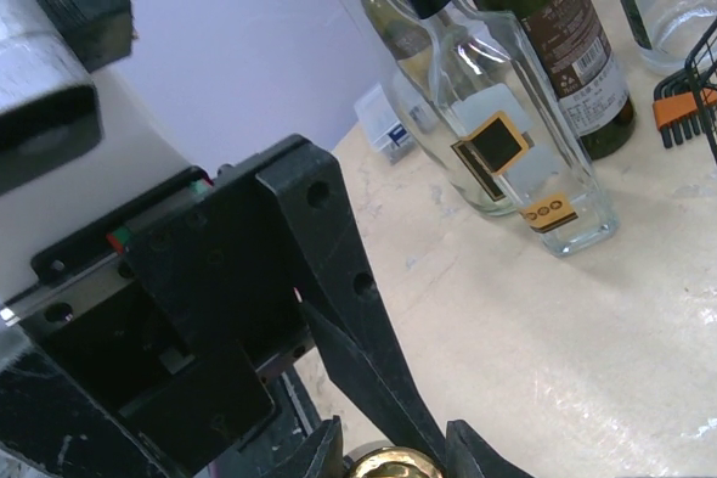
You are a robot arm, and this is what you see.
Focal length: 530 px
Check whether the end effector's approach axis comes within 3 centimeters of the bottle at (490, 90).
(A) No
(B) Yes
A
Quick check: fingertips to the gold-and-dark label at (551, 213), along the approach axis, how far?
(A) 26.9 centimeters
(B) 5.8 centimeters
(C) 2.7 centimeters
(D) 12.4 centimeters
A
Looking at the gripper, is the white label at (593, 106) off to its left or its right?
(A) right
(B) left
A
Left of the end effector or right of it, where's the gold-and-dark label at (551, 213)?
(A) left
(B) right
B
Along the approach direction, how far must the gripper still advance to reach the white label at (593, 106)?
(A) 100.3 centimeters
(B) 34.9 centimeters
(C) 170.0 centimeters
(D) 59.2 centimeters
B
